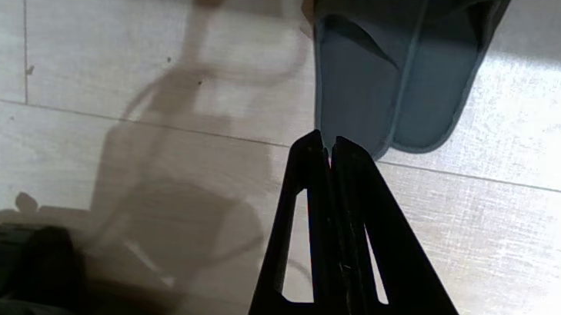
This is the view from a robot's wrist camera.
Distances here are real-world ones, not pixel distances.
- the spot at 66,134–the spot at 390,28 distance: 35.8 centimeters
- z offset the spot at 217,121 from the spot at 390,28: 11.1 centimeters
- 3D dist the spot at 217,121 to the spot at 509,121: 29.0 centimeters
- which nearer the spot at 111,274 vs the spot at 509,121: the spot at 509,121
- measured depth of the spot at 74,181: 55.8 centimeters
